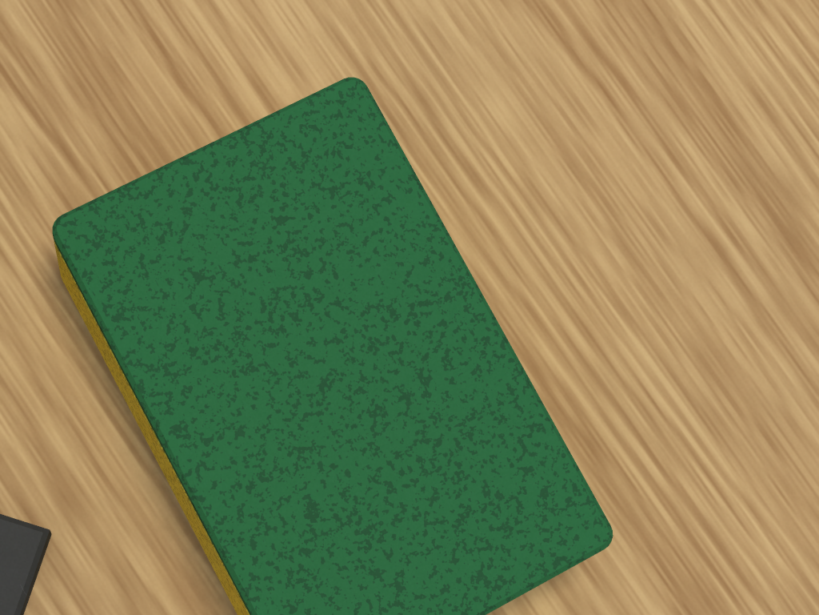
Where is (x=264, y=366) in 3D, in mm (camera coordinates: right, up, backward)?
(-30, -12, -431)

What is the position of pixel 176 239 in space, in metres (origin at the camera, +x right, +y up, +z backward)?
(-0.049, 0.014, -0.434)

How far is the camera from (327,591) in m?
0.422

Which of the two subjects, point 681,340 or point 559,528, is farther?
point 681,340

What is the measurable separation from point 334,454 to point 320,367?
0.019 meters

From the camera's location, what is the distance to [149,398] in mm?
426

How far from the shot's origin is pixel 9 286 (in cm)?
46.9

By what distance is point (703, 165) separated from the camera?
49.5cm

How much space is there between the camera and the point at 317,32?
491 mm

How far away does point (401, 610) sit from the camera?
0.423 meters

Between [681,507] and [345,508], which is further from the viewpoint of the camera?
[681,507]

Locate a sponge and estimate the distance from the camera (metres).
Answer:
[325,374], 0.432 metres

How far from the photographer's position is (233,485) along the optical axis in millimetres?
424

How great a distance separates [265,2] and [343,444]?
0.120 metres

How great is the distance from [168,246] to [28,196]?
56 millimetres

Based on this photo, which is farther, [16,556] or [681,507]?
[681,507]

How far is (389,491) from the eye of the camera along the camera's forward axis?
428 millimetres

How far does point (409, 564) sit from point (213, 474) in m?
0.044
